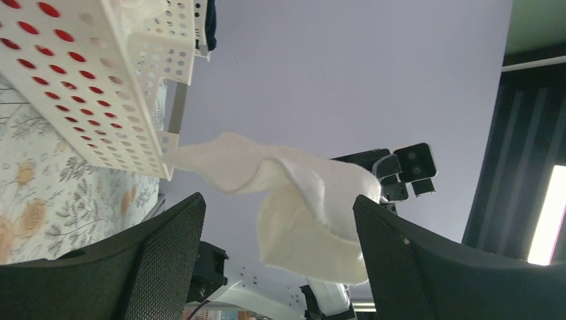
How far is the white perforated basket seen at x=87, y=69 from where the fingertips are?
5.2 in
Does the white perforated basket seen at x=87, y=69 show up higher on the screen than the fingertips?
yes
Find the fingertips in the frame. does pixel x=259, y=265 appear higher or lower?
lower
